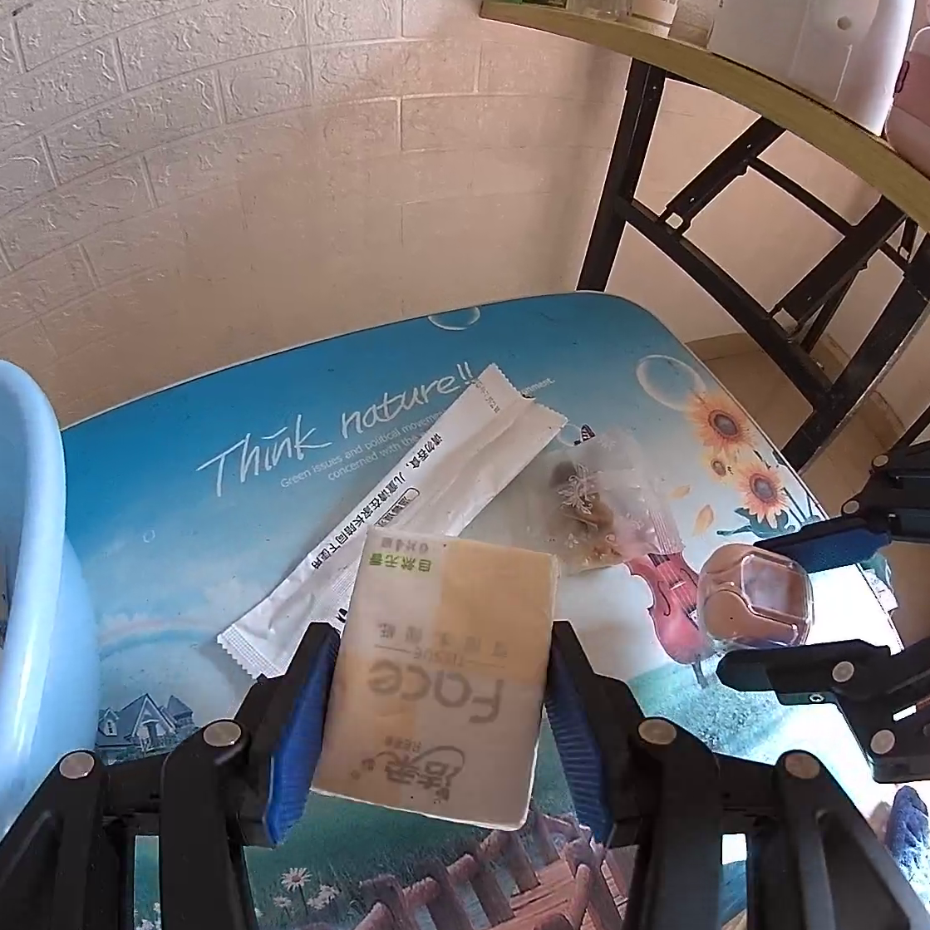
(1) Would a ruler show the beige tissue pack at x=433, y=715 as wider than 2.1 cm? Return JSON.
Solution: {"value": true}
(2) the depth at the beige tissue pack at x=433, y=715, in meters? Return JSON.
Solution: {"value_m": 0.098}
